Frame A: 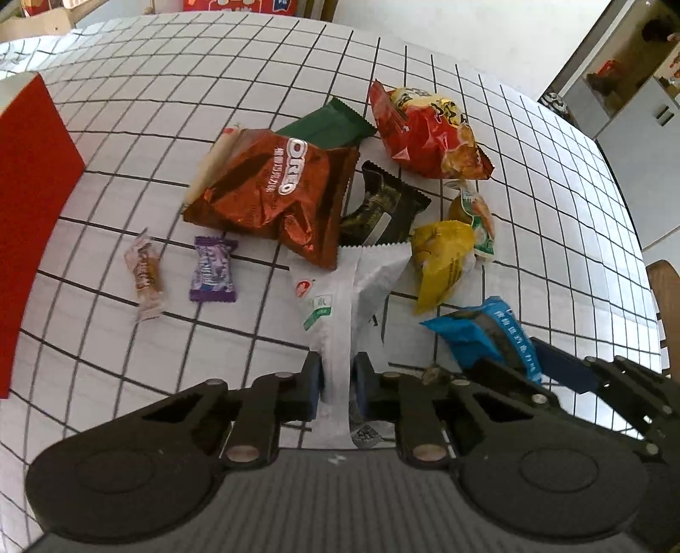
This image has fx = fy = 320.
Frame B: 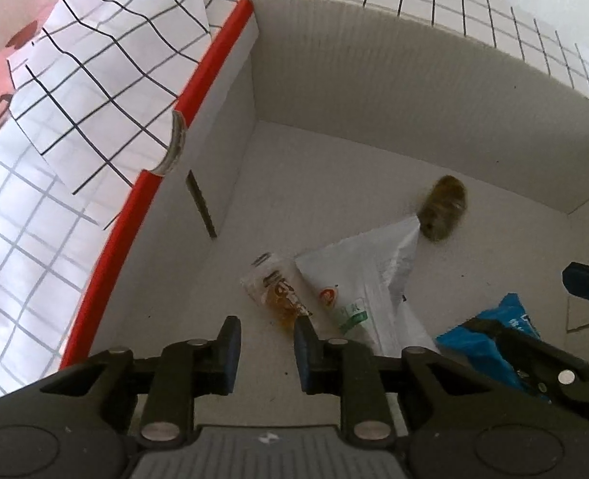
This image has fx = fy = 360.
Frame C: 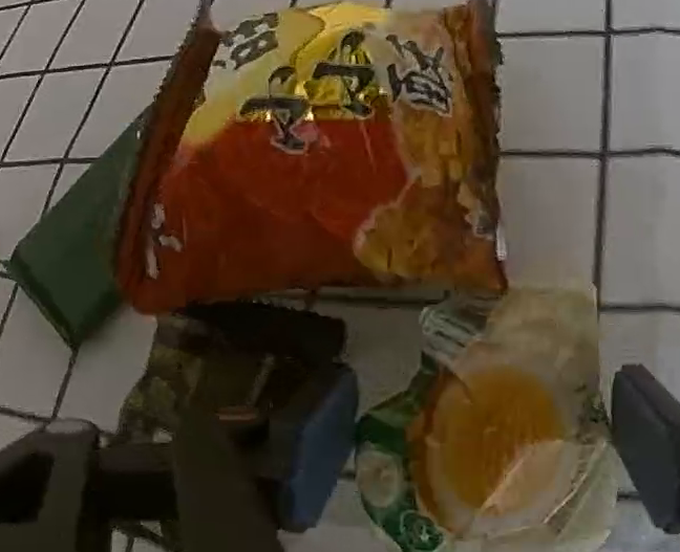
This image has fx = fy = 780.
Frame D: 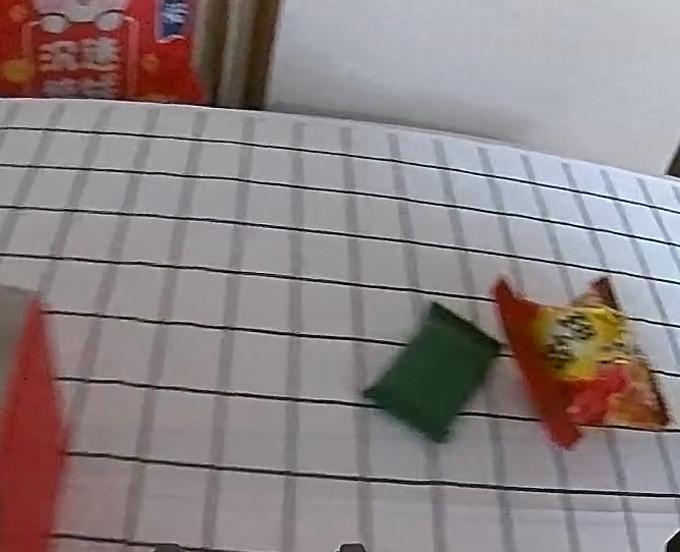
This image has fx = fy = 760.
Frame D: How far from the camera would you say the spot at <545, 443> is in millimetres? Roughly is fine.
412
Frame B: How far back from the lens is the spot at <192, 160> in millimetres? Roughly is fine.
145
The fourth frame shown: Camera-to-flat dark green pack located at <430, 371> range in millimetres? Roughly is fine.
422
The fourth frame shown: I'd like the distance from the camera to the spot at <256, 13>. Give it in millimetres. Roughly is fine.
1069
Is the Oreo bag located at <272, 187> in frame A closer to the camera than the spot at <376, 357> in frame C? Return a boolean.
true
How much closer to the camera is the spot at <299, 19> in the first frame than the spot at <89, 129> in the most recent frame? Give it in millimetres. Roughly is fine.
227
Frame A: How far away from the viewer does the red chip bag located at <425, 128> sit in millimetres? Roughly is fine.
190
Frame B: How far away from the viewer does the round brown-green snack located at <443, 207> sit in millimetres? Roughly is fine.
212
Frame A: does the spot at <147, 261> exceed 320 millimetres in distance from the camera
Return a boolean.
false
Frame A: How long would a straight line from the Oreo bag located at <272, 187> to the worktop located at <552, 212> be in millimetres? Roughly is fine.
284
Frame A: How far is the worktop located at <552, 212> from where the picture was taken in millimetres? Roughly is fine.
274
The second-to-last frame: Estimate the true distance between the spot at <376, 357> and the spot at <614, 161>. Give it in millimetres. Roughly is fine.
82
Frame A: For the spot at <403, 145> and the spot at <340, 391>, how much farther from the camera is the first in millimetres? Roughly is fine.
77
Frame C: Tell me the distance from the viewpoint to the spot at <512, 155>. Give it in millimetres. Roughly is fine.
211
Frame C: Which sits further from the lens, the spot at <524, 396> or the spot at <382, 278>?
spot at <382, 278>
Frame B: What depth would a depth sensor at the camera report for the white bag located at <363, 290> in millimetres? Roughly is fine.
174
